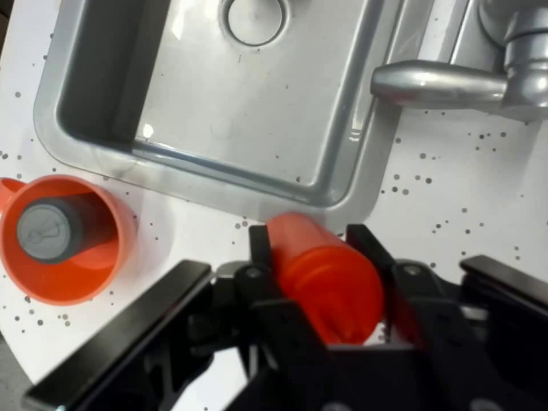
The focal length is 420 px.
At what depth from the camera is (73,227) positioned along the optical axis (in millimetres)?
163

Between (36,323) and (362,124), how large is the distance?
203 millimetres

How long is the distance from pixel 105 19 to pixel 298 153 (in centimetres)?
14.1

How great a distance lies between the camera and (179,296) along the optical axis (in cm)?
10.6

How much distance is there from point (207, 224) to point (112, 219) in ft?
0.16

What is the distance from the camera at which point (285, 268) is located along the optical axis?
0.13 meters

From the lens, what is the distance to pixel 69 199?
0.17 m

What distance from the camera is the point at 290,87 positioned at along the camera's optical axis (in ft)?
0.92

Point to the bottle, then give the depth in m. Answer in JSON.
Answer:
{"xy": [325, 277], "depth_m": 0.125}

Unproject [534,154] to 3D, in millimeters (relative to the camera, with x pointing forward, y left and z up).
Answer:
(217, -128, 25)

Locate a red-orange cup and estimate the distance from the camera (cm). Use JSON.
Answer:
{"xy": [62, 240], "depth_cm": 16.1}

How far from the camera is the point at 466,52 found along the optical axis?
19.8 centimetres

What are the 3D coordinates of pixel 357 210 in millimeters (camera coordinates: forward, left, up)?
(212, -41, -2)

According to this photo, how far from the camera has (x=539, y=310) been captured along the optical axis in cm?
10.5

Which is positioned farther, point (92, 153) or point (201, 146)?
point (201, 146)

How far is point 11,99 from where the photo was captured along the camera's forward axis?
0.709 ft

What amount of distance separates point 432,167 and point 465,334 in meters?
0.14

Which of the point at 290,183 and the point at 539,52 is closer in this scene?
the point at 539,52

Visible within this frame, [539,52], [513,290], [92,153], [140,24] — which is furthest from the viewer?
[140,24]
